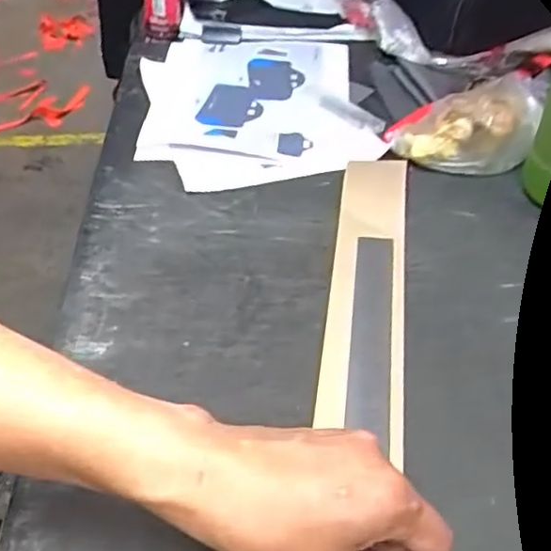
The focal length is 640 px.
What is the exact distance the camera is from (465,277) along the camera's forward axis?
52.2 centimetres

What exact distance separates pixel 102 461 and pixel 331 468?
0.099 metres

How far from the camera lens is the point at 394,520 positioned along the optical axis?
28.1cm

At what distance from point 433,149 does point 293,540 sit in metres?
0.454

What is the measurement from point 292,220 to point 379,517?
0.338 metres

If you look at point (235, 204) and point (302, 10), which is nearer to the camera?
point (235, 204)

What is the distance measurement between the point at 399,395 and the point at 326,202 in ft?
0.720

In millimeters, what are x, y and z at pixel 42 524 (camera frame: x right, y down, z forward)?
(-132, 141, 360)

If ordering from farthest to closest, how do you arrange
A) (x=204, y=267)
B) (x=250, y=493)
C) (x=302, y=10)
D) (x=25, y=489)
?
(x=302, y=10) > (x=204, y=267) > (x=25, y=489) > (x=250, y=493)

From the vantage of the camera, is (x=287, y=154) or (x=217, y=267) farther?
(x=287, y=154)

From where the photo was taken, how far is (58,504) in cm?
37.1

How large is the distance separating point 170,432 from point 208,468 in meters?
0.024

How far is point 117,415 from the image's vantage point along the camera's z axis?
0.277 m

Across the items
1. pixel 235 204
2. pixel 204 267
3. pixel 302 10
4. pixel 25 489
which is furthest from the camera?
pixel 302 10

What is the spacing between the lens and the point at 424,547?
0.988 ft

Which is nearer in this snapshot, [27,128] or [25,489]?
[25,489]

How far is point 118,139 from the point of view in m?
0.648

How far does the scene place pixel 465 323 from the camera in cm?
48.6

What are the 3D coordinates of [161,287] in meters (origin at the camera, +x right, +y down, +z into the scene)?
(-0.091, 0.009, 0.506)

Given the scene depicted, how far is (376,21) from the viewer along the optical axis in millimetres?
841

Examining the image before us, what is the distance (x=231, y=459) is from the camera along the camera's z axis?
27.4 cm

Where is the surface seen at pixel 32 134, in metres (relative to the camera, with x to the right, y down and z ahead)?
(-0.931, -0.538, 2.451)

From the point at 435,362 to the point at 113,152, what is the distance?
1.236ft
